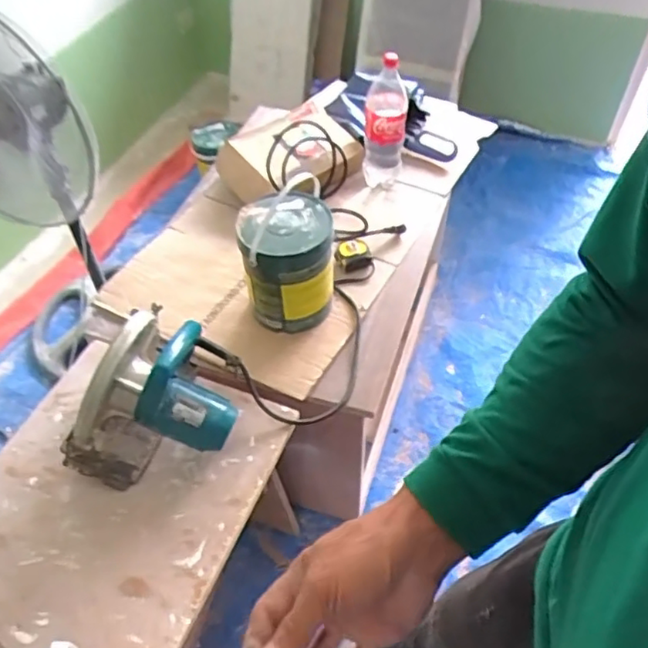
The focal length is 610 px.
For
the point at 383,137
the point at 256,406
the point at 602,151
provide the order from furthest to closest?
the point at 602,151, the point at 383,137, the point at 256,406

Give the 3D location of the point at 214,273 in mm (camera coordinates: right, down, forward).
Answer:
(-232, -107, 1285)

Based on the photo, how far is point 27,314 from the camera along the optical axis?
185.6 cm

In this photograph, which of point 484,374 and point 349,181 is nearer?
point 349,181

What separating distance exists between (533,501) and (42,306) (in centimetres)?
178.6

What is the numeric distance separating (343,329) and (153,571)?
1.760 ft

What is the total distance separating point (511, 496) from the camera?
0.417 meters

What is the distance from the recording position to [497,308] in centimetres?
191.8

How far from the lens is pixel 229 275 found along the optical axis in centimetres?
127.9

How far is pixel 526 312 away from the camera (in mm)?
1898

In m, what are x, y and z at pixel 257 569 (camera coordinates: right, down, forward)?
(-0.151, 0.556, 1.375)

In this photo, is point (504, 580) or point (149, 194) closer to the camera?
point (504, 580)

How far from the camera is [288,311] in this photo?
1.127 metres

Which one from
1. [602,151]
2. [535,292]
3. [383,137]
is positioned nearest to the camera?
[383,137]

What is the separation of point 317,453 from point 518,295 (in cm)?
101.0

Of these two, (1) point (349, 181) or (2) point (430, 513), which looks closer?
(2) point (430, 513)

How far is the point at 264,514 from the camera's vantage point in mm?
1456

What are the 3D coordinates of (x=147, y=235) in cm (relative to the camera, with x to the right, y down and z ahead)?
(-59.4, -29.8, 204.9)

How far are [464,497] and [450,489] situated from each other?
0.011 meters

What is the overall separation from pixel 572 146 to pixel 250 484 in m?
2.142

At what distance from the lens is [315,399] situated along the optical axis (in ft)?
3.521

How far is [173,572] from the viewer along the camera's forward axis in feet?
2.841

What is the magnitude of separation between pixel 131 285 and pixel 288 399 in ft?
1.392
